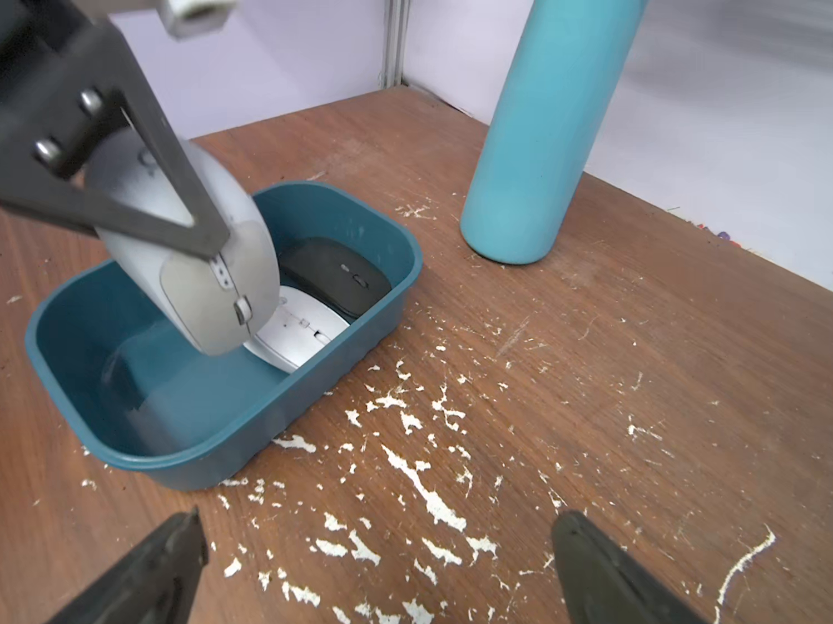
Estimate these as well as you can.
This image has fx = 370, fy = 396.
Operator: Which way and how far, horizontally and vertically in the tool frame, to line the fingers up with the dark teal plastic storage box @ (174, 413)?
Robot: 13.5 cm to the left / 7.5 cm down
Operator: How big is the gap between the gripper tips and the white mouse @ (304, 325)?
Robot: approx. 18.9 cm
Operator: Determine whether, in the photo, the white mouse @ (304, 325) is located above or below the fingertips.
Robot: above
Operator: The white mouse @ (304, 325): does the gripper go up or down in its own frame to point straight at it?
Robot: down
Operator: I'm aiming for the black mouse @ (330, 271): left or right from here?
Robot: left
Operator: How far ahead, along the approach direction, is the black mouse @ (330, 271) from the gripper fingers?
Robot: approx. 24.0 cm
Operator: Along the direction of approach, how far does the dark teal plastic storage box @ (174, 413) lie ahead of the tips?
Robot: approx. 13.9 cm
